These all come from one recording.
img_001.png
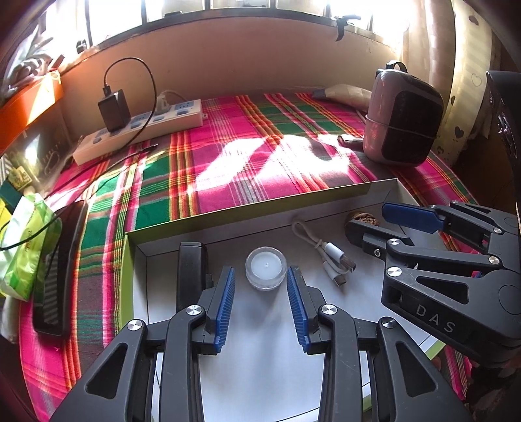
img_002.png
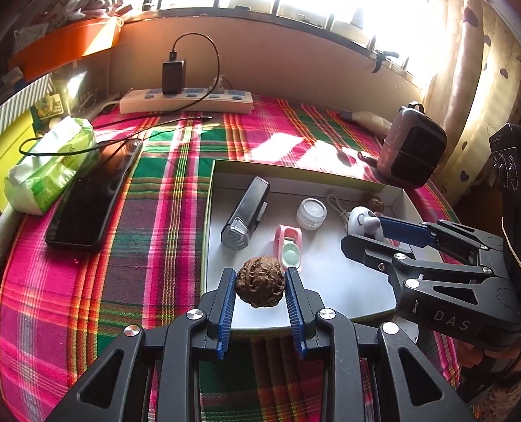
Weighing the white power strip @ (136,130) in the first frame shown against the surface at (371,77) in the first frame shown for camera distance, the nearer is the white power strip @ (136,130) in the first frame shown.
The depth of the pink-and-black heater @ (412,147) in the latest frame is 25.6 cm.
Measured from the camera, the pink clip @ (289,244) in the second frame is 15.4 cm away.
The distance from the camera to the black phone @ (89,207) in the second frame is 15.3 cm.
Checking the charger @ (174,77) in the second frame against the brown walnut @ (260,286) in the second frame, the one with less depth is the brown walnut.
